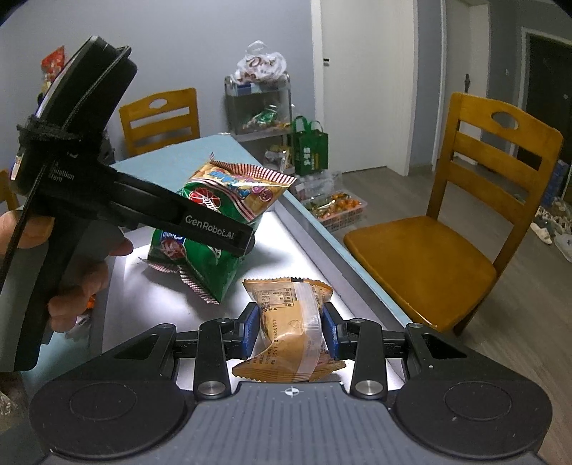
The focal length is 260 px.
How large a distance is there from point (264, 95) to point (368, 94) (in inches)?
38.66

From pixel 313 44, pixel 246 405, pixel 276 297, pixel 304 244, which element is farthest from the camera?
pixel 313 44

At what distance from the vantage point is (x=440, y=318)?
55.5cm

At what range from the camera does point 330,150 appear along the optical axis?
202.9 cm

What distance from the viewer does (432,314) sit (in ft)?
1.868

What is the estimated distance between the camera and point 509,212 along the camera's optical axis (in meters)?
0.644

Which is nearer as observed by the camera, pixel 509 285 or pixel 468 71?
pixel 509 285

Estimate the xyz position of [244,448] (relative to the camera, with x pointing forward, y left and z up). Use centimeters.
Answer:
(3.7, 0.9, -3.7)

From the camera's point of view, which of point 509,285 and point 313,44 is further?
point 313,44

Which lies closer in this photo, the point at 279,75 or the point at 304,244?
the point at 304,244

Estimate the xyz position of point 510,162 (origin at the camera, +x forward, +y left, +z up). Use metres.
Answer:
(0.617, -0.706, 0.259)

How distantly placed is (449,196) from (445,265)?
166.3 centimetres

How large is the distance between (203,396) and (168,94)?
4.988 feet

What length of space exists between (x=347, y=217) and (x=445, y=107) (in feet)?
6.002

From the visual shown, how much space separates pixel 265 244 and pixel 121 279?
159mm

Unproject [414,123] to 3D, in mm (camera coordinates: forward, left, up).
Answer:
(2008, -1072, 1046)

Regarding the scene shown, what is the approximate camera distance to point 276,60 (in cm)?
120.8

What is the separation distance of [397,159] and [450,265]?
1839 mm

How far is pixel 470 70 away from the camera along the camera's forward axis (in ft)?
6.782

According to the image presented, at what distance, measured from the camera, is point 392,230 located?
2.819 feet

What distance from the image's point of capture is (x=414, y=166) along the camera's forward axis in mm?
2296

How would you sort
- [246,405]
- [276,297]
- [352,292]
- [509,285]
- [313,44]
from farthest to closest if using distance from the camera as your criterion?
[313,44]
[509,285]
[352,292]
[276,297]
[246,405]

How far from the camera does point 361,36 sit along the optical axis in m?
1.540
